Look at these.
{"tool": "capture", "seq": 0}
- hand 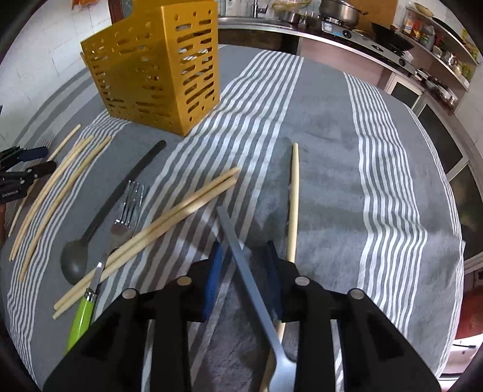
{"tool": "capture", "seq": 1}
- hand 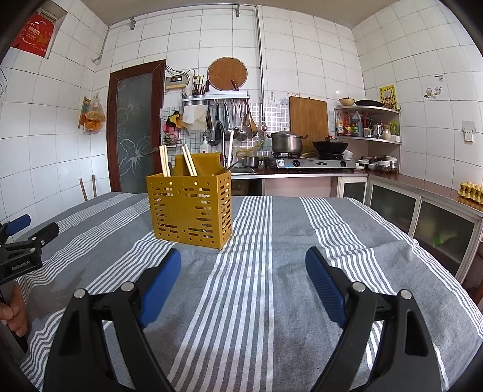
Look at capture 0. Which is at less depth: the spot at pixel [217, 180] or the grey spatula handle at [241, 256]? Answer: grey spatula handle at [241, 256]
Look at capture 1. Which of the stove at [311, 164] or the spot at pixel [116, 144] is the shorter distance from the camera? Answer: stove at [311, 164]
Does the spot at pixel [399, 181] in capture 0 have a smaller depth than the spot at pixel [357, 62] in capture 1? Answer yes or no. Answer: Yes.
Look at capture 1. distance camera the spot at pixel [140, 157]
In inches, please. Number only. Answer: 61.6
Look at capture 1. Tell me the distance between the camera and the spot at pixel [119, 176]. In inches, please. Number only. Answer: 62.2
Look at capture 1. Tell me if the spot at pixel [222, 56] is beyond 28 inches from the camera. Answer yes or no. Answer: Yes.
